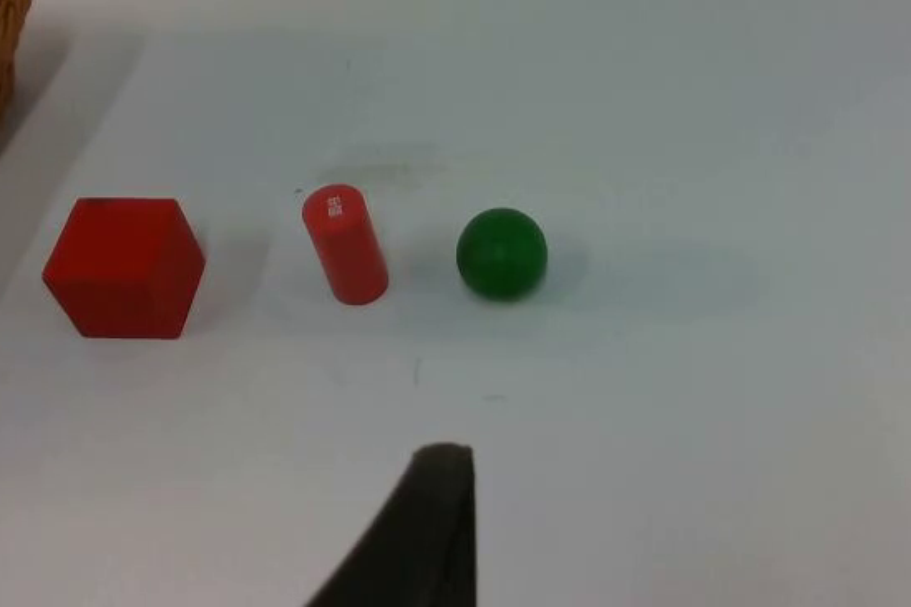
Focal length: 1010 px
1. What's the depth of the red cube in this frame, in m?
0.456 m
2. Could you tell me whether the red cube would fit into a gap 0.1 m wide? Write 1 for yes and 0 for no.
1
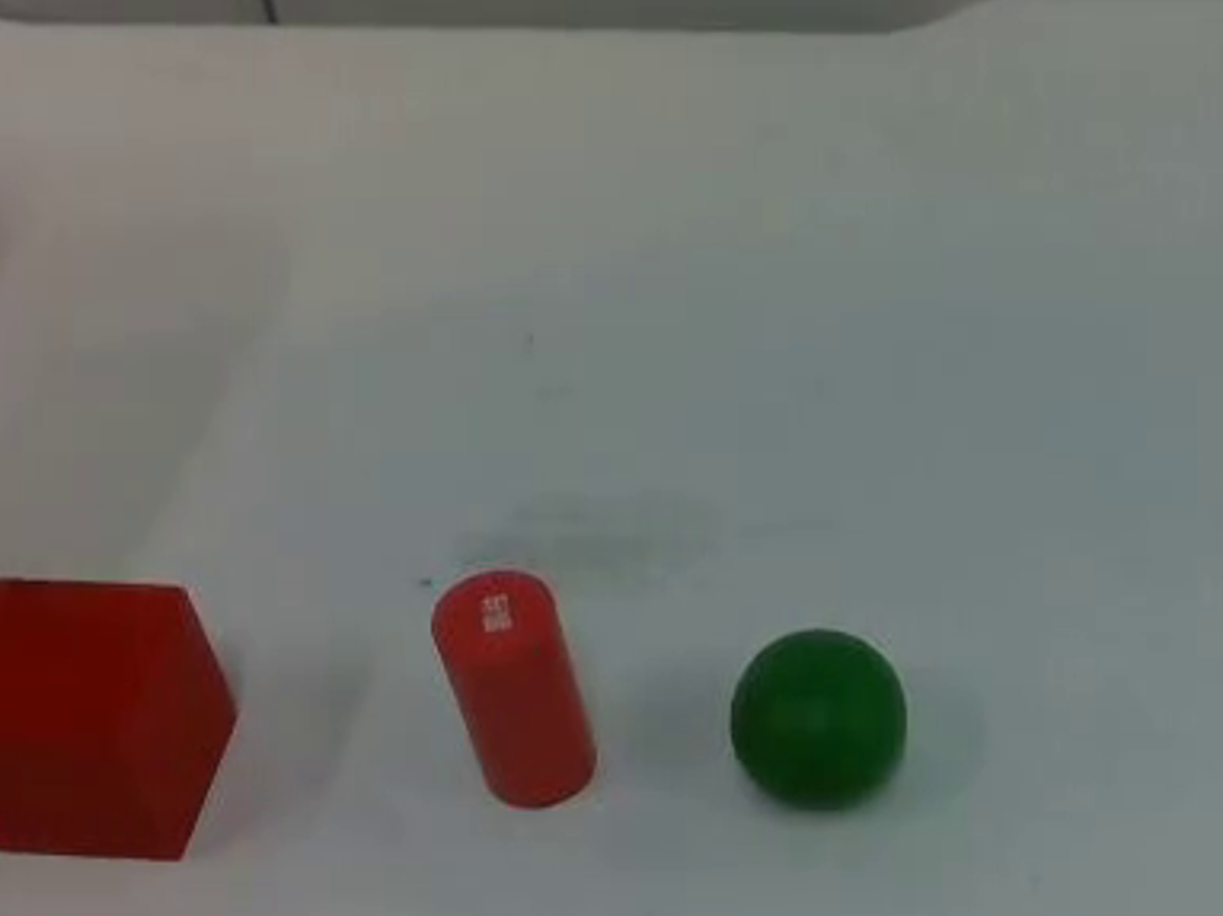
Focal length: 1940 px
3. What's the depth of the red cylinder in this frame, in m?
0.452 m
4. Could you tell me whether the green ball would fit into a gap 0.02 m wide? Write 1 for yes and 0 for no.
0
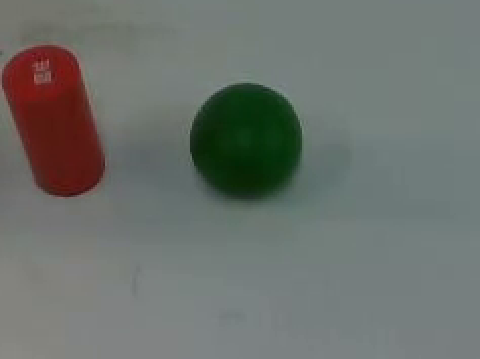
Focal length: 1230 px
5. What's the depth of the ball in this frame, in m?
0.459 m
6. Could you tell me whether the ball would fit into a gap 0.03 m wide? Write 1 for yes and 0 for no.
0
